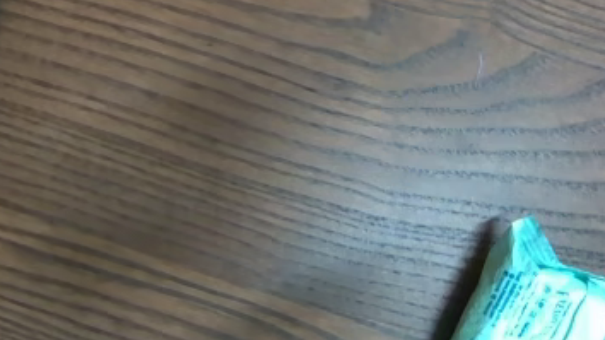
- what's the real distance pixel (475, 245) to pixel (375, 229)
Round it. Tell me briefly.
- Roughly 4 cm.
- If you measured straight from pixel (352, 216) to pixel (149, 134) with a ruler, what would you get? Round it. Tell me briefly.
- Best guess: 9 cm.
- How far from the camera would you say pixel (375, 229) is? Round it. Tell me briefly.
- 21 cm or so.
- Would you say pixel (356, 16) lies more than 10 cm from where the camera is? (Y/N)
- Y
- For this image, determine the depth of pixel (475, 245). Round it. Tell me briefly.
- About 22 cm.
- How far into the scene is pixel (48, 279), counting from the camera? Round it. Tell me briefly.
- The depth is 21 cm.
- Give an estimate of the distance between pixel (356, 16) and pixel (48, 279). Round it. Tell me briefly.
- My estimate is 16 cm.
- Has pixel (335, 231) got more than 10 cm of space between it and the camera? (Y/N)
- Y
